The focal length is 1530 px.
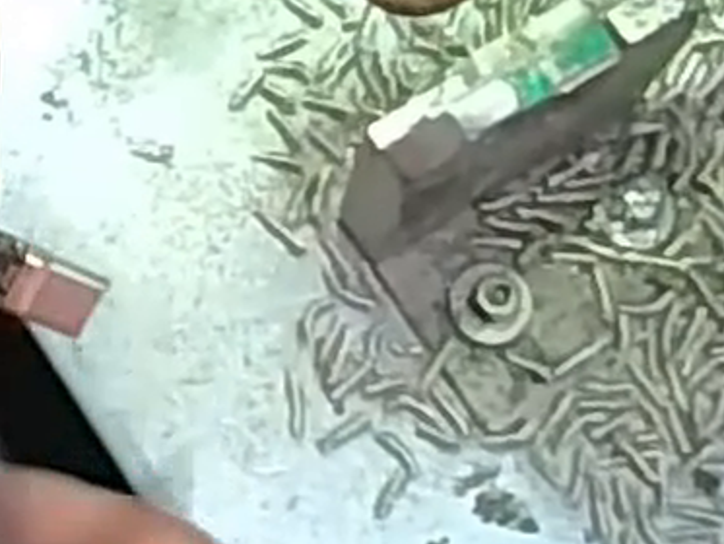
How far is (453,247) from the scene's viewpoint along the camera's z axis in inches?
9.23

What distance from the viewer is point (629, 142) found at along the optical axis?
242mm

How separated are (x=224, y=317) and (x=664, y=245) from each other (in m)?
0.07

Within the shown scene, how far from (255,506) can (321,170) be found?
0.173 ft

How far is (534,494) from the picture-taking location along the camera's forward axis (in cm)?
22.8

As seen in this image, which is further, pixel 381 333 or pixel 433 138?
pixel 381 333

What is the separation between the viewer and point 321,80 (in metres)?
0.24

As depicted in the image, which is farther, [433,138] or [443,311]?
[443,311]

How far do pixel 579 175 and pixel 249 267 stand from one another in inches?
2.08

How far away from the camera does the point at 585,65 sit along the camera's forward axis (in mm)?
203

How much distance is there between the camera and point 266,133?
24.0 cm

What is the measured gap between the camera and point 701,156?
0.796 ft

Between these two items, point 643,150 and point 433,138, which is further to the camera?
point 643,150

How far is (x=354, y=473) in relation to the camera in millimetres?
226

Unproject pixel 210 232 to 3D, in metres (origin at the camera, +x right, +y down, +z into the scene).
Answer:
(-0.023, -0.006, 0.234)

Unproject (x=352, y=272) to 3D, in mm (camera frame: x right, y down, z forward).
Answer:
(-2, 0, 233)

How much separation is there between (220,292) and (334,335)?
1.8 cm

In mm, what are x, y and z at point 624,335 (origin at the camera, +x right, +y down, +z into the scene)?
(39, 9, 234)

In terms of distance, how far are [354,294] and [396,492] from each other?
0.03 metres

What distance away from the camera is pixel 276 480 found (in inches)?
8.83
